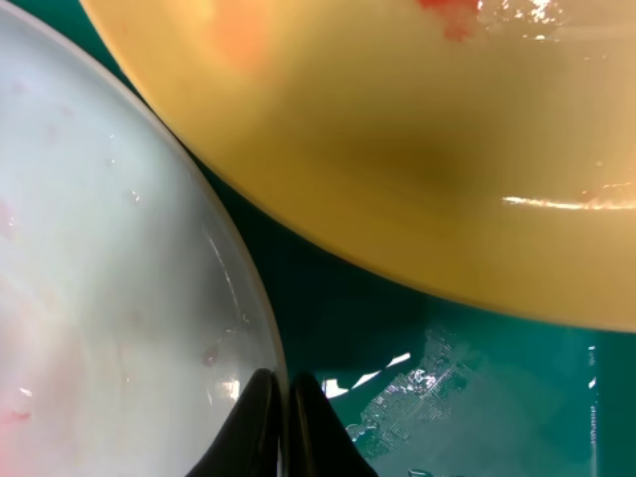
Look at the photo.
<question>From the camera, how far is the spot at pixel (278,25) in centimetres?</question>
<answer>Roughly 8.8 centimetres.</answer>
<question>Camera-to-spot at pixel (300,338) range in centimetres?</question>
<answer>10.7 centimetres from the camera.</answer>
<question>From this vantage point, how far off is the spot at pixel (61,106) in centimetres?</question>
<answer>That's 9.7 centimetres.</answer>
